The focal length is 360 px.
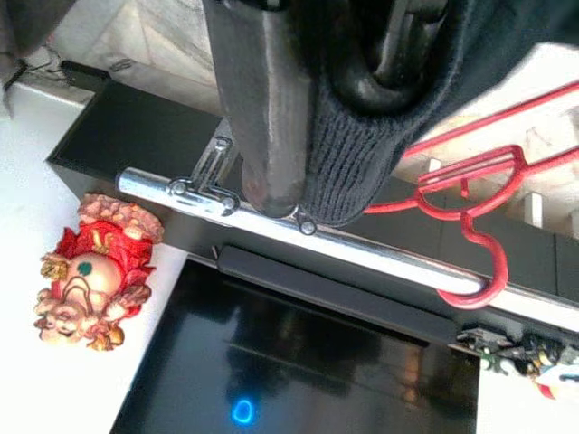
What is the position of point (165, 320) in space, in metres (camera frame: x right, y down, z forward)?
(-0.369, 0.299, 1.072)

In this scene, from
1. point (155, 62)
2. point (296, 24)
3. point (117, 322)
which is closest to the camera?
point (296, 24)

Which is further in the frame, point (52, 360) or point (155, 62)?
point (155, 62)

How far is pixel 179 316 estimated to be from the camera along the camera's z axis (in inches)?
42.58

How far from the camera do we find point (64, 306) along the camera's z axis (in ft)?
3.211

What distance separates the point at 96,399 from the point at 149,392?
6.28 inches

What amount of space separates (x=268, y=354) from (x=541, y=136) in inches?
40.99

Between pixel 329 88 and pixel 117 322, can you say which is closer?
pixel 329 88

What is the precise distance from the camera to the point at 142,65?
1277 mm

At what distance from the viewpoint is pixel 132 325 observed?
3.591 feet

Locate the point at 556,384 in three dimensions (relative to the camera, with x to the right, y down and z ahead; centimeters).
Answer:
(84.3, 51.5, 110.6)

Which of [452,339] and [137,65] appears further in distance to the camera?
[137,65]

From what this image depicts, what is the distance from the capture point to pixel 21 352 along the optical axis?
1.014 meters

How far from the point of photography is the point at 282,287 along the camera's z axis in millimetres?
1035

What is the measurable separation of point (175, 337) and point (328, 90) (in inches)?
43.38

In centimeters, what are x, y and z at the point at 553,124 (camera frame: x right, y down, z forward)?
(75.5, -27.4, 100.6)

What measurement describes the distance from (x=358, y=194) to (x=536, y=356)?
1.211m

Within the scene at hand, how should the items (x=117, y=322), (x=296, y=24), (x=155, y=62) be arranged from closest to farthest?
(x=296, y=24)
(x=117, y=322)
(x=155, y=62)

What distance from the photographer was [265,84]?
0.077 metres

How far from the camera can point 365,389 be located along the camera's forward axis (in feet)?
3.502

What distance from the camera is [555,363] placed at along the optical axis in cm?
97.1

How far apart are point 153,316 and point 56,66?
1.052 metres

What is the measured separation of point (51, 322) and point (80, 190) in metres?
0.383
